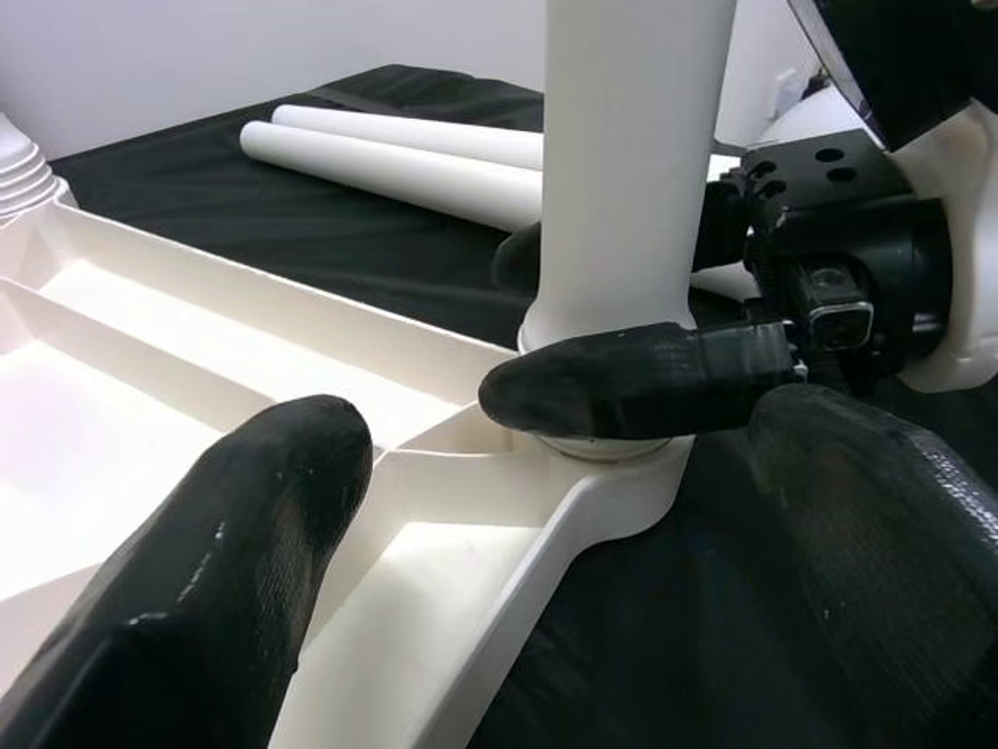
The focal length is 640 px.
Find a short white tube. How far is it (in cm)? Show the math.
Position in the image: (487, 194)
Edge pixels: (386, 196), (396, 145)
Apparent size = √((396 − 386)² + (196 − 145)²) = 52 px
True size ≈ 2.8 cm
Distance from the camera = focal length × true size / apparent size = 640 × 2.8 / 52 = 34.5 cm
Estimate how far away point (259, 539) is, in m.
0.062
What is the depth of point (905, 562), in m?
0.064
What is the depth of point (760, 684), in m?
0.152
